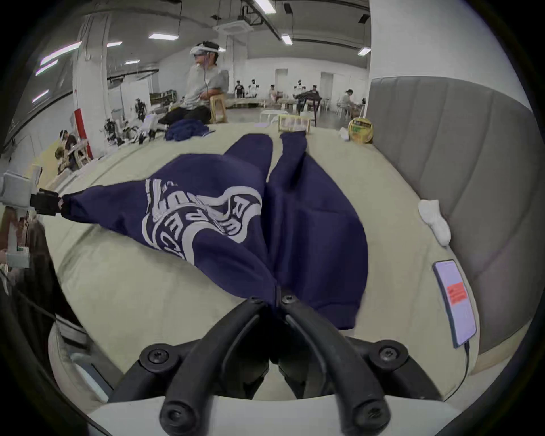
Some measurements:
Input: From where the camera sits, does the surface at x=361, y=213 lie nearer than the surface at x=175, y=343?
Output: No
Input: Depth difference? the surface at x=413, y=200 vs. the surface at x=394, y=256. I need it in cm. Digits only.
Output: 11.9
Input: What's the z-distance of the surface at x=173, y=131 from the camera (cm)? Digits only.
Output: 67.3
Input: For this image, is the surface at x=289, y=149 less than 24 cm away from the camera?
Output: No
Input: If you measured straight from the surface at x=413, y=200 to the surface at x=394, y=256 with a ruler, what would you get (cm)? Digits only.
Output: 24.1
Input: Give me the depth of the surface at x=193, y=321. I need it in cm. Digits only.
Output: 13.8
